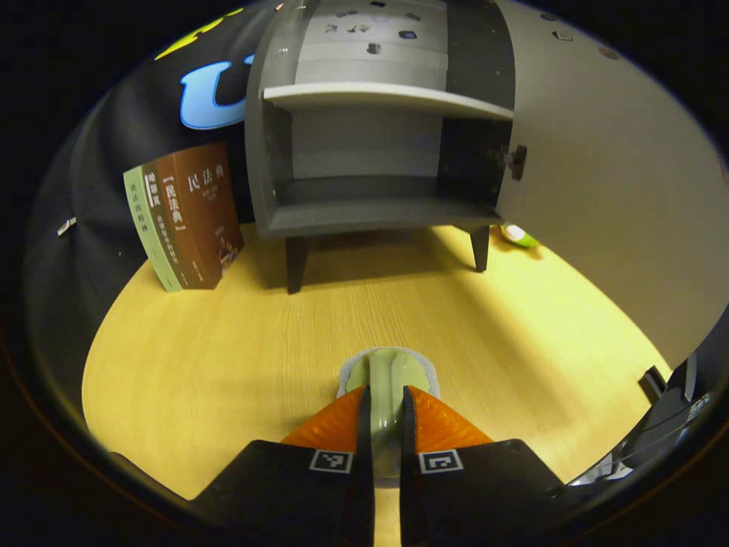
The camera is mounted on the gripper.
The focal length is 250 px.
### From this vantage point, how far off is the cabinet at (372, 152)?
510 millimeters

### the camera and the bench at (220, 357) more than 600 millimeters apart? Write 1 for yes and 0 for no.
0

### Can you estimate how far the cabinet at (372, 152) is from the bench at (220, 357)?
553 millimeters

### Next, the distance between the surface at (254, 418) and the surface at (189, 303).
268 millimeters

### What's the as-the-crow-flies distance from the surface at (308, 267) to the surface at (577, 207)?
425 millimeters

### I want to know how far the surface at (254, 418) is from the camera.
199 millimeters

